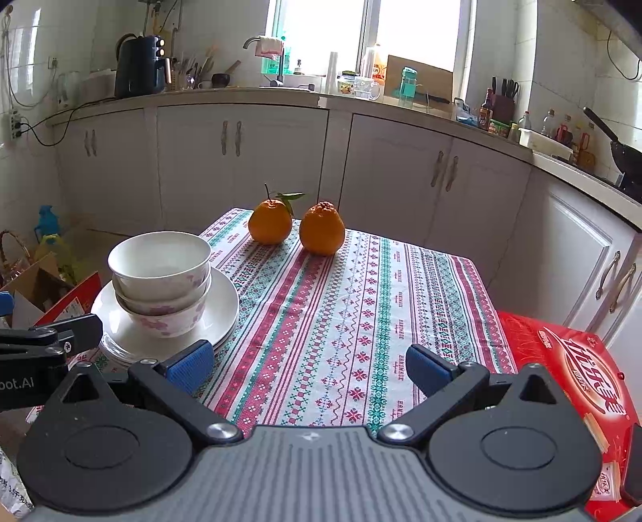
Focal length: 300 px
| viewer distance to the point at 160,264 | 12 in |
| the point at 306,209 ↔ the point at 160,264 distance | 37 in |
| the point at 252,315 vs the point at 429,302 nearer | The point at 252,315 |
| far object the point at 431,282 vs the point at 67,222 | The point at 67,222 |
